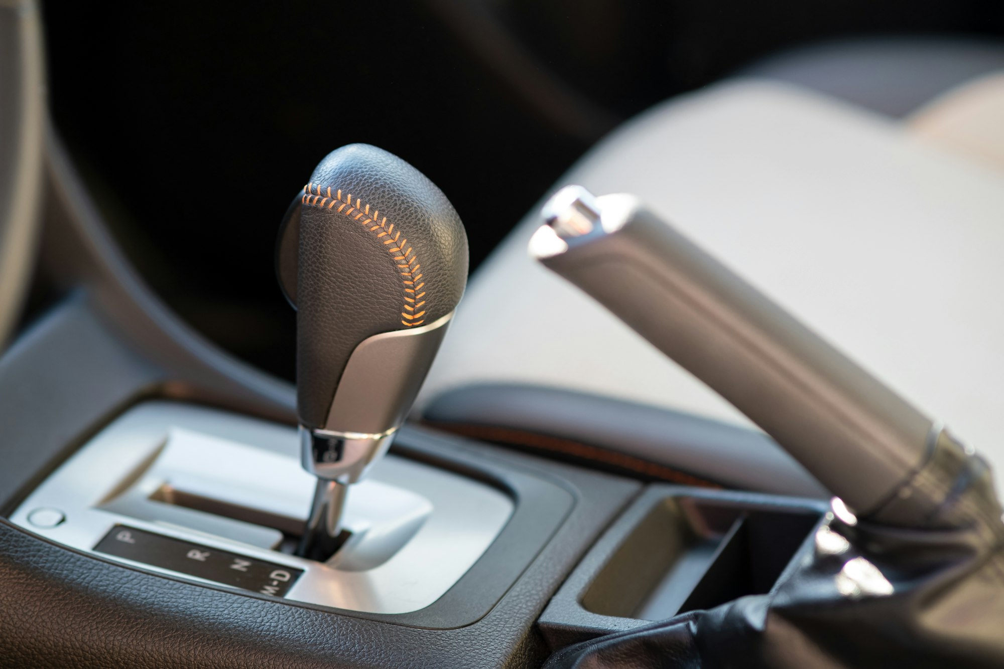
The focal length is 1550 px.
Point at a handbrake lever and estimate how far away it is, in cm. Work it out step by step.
Position in the image: (738, 346)
Edges: (548, 201), (912, 472)
Size in the image = sqrt((912 - 548)^2 + (472 - 201)^2) = 454 px
Actual size: about 12.3 cm
Distance = focal length * actual size / size in the image = 1550 * 12.3 / 454 = 42.0 cm
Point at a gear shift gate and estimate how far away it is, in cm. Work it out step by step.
Position in the image: (271, 489)
Edges: (58, 469), (488, 545)
Size in the image = sqrt((488 - 58)^2 + (545 - 469)^2) = 437 px
Actual size: about 16.2 cm
Distance = focal length * actual size / size in the image = 1550 * 16.2 / 437 = 57.5 cm
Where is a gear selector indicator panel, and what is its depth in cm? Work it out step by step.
Position in the image: (199, 560)
Edges: (102, 538), (293, 582)
Size in the image = sqrt((293 - 102)^2 + (582 - 538)^2) = 196 px
Actual size: about 6.7 cm
Distance = focal length * actual size / size in the image = 1550 * 6.7 / 196 = 53.0 cm
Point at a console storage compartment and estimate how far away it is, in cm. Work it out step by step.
Position in the image: (679, 558)
Edges: (541, 617), (824, 502)
Size in the image = sqrt((824 - 541)^2 + (617 - 502)^2) = 305 px
Actual size: about 11.3 cm
Distance = focal length * actual size / size in the image = 1550 * 11.3 / 305 = 57.4 cm
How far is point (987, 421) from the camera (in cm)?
65.4
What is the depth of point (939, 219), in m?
0.82
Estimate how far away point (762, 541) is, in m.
0.58
